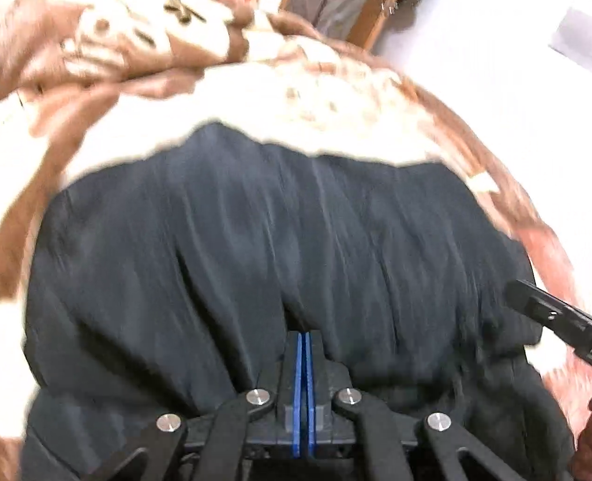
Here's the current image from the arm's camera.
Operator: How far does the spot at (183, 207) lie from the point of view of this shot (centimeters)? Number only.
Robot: 13.9
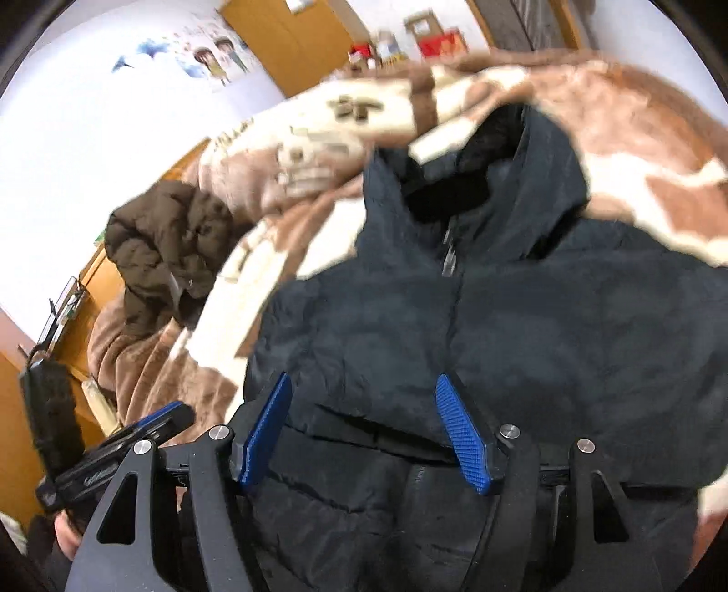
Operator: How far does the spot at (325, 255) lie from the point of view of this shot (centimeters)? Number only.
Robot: 44.1
